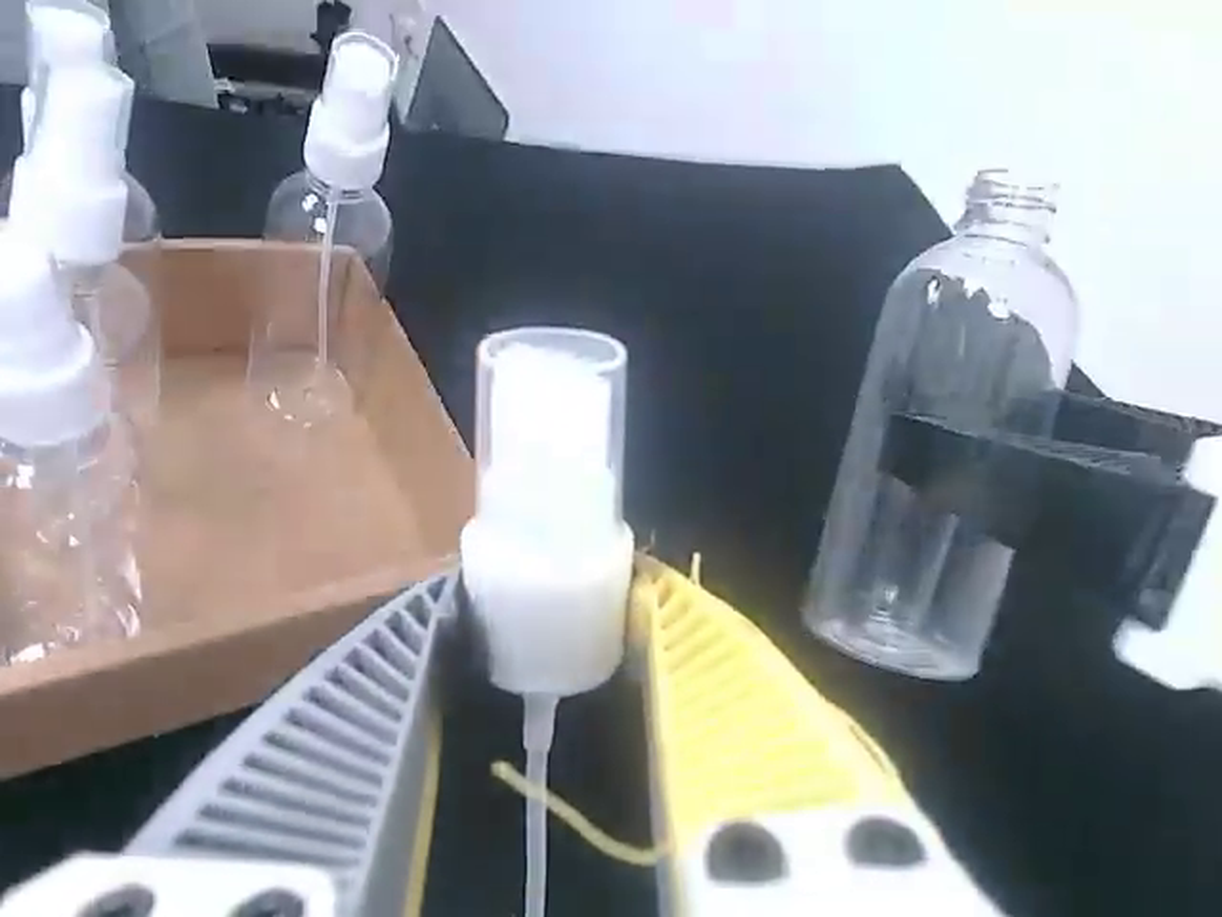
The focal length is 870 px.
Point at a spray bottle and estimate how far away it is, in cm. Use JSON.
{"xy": [545, 539], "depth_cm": 11.5}
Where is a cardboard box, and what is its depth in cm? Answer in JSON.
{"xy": [277, 535], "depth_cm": 31.2}
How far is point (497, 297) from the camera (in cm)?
44.8
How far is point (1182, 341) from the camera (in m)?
0.635
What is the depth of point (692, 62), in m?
0.940
